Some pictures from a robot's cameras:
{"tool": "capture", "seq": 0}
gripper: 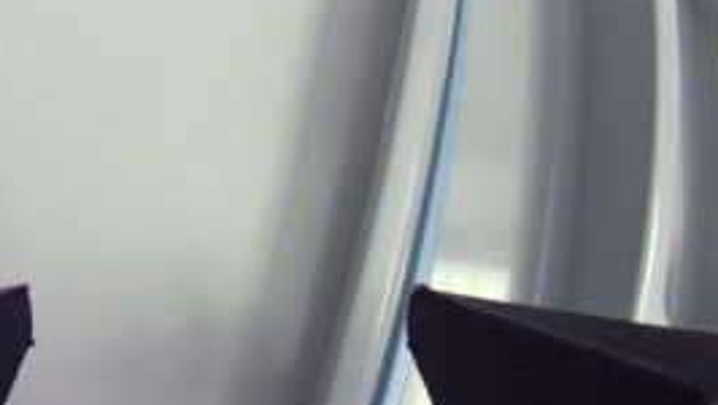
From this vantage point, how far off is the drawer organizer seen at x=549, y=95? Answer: Its depth is about 227 millimeters.
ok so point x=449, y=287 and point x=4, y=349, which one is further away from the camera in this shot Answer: Point x=449, y=287.
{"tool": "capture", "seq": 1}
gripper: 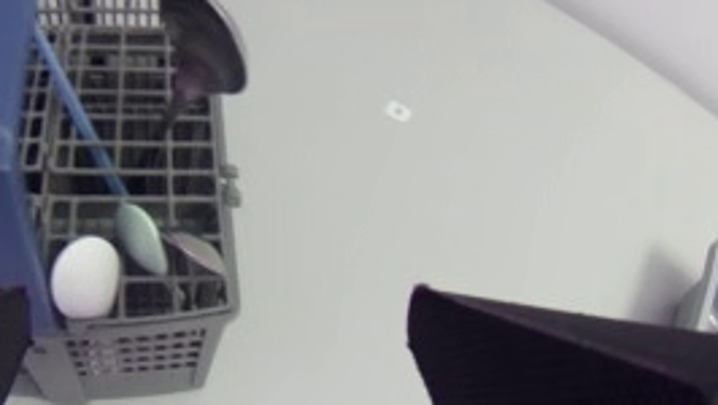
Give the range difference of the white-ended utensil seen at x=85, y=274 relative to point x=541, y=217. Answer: Approximately -263 millimeters.
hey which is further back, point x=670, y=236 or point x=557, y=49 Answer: Point x=557, y=49 is the more distant one.
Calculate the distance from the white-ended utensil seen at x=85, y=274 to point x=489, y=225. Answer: My estimate is 303 millimeters.
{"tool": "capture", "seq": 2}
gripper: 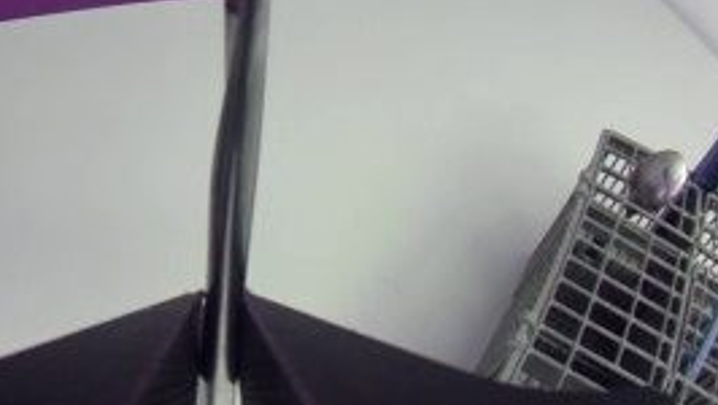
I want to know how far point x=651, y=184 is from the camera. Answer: Roughly 306 millimeters from the viewpoint.
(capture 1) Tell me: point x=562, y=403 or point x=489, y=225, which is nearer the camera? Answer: Point x=562, y=403, it seems.
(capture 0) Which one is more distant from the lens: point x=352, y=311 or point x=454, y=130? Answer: It would be point x=454, y=130.
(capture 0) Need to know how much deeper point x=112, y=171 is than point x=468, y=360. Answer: Point x=112, y=171 sits 99 millimeters further back.
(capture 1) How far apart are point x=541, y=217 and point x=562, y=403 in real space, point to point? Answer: It's about 395 millimeters.
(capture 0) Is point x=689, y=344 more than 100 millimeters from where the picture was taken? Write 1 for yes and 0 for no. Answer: 0
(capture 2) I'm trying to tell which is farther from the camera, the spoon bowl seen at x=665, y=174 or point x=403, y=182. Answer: point x=403, y=182
